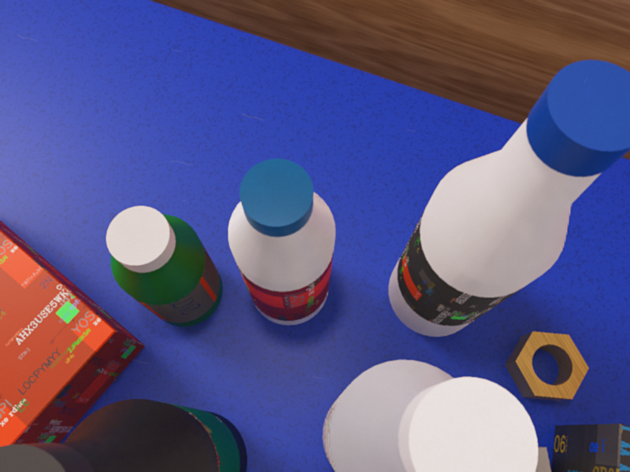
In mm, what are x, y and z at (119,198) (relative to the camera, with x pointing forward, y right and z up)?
(401, -138, 26)

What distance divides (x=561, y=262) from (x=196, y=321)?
247 millimetres

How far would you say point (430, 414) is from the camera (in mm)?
135

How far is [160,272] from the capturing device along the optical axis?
0.935ft

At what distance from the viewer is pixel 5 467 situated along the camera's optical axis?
0.130m

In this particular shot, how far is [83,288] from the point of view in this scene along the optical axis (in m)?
0.380

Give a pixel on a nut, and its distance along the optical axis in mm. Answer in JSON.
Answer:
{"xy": [563, 358], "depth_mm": 356}

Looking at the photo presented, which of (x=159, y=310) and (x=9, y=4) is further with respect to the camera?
(x=9, y=4)

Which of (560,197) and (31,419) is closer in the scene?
(560,197)

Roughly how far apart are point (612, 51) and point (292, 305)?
331 mm

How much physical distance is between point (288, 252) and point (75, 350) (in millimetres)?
141

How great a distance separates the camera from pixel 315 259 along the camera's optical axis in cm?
26.5

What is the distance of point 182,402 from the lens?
35.7 centimetres

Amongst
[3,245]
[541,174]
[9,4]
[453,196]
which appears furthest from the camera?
[9,4]

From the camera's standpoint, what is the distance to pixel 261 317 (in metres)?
0.374

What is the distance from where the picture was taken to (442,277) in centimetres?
26.4

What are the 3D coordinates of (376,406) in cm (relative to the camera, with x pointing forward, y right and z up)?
(19.4, 2.1, -5.8)

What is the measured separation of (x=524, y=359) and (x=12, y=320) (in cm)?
29.6
